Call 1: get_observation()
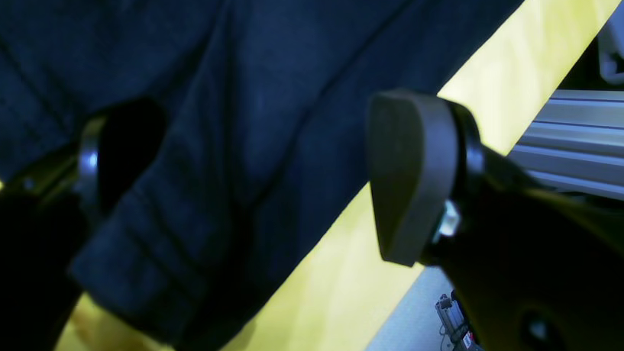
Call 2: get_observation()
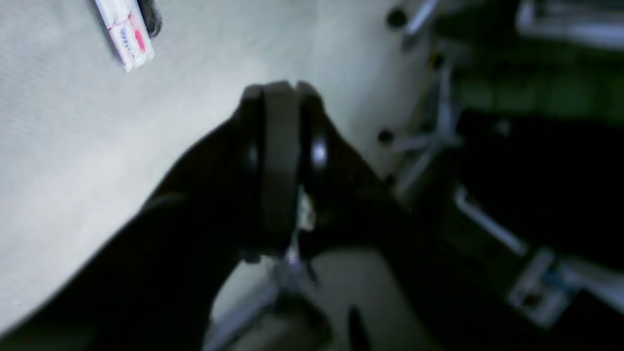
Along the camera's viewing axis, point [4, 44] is 612 millimetres out.
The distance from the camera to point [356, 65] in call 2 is 1294 millimetres.
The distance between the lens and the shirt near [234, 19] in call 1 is 123 millimetres.
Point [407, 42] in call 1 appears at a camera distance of 166 millimetres.
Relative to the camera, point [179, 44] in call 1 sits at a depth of 114 millimetres.
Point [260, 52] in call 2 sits 995 millimetres from the camera.
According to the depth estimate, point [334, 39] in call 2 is 1156 millimetres from the camera.
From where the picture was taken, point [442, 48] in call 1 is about 178 millimetres away.
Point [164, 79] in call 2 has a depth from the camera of 850 millimetres.
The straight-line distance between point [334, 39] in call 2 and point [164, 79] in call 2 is 518 millimetres.
